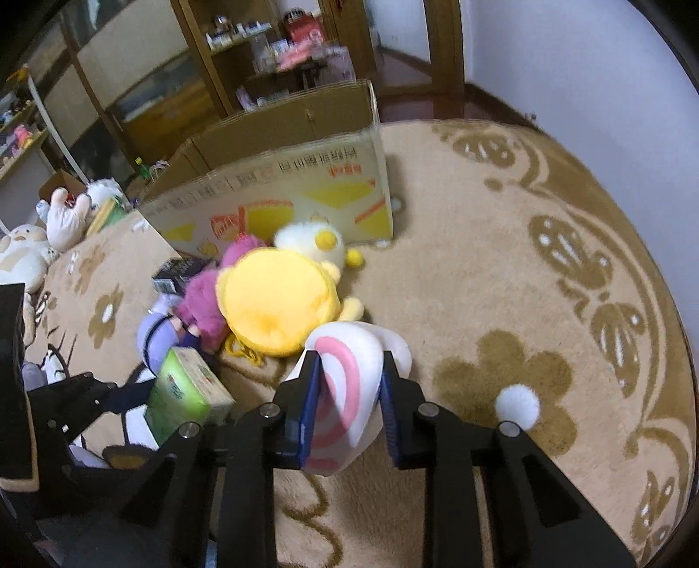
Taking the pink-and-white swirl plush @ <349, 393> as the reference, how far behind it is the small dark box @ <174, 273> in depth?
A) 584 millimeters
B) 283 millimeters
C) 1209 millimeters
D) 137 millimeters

D)

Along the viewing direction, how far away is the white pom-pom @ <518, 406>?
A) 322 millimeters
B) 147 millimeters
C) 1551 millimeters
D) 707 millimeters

B)

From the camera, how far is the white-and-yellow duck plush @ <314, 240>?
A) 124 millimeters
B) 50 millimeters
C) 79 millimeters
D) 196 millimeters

D)

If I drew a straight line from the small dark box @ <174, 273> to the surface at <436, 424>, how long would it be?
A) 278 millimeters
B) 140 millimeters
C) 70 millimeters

A)

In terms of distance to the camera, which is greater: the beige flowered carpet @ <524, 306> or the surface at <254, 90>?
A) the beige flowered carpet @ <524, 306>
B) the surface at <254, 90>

B)

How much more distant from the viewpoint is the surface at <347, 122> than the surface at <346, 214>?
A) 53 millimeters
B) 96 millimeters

A)

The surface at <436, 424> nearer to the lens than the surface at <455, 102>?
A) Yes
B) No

A)

